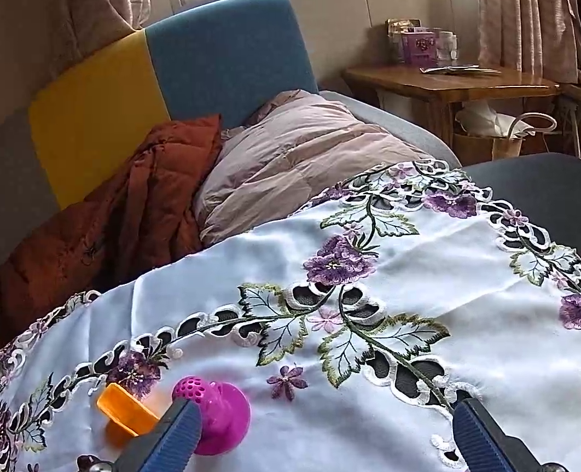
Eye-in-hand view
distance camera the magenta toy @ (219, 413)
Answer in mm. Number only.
190
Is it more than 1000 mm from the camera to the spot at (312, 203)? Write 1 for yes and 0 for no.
0
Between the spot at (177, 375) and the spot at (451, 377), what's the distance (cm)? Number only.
20.7
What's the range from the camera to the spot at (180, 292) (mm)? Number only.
327
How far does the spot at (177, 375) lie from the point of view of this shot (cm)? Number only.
24.3
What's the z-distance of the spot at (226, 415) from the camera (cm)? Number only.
19.6
